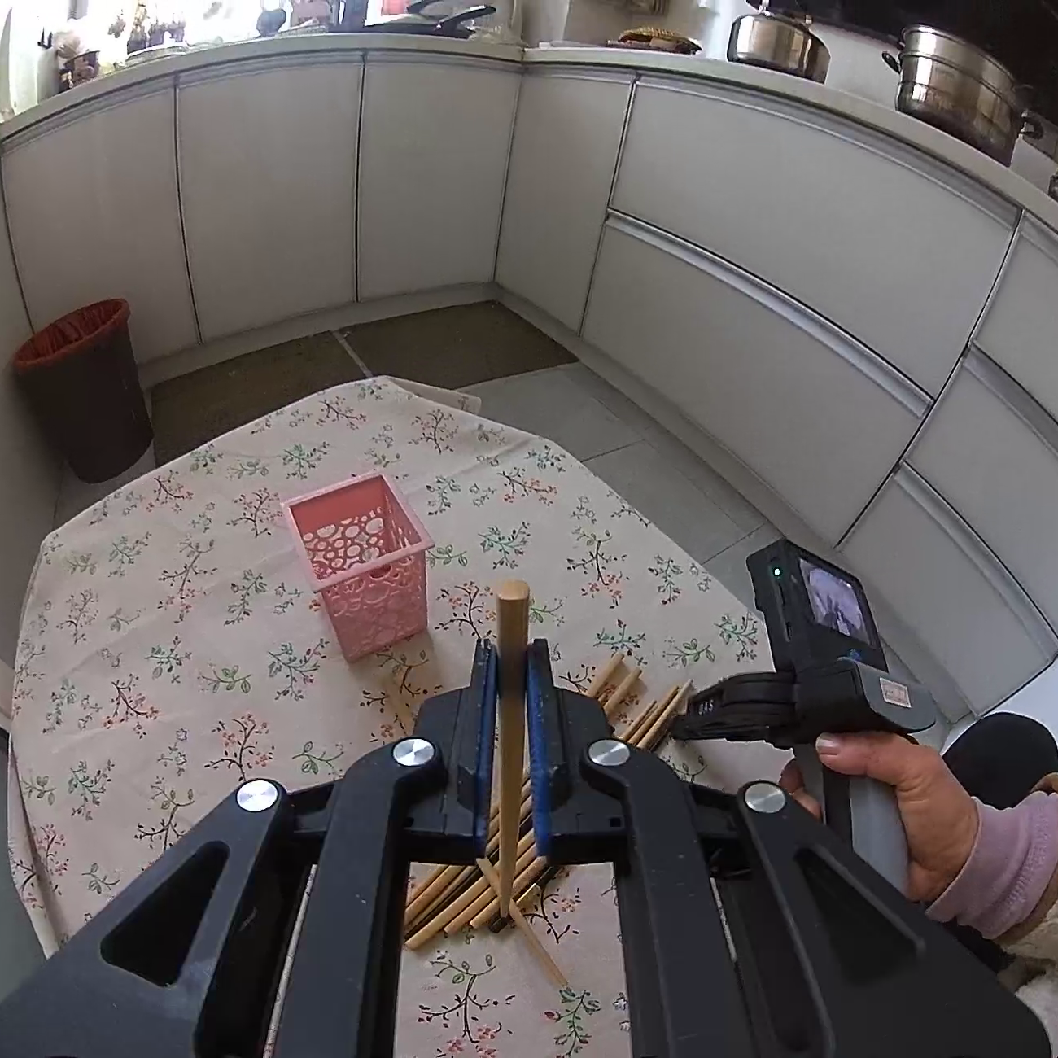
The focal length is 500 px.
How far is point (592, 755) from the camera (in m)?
0.075
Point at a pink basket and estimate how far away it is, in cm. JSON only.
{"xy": [363, 545], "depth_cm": 35.0}
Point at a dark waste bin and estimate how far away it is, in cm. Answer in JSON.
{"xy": [106, 420], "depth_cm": 68.2}
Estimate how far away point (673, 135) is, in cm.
66.2
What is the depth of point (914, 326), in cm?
49.0
